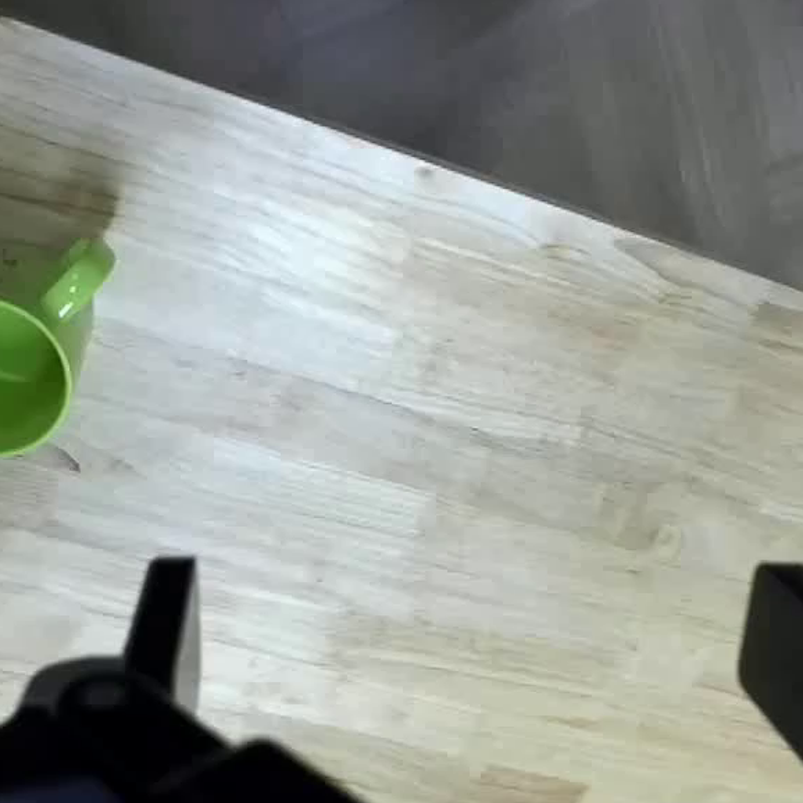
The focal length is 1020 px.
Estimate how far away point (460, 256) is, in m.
0.57
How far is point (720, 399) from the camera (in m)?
0.63
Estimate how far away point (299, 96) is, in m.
1.18
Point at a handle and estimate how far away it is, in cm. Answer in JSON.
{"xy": [86, 264], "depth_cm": 49.9}
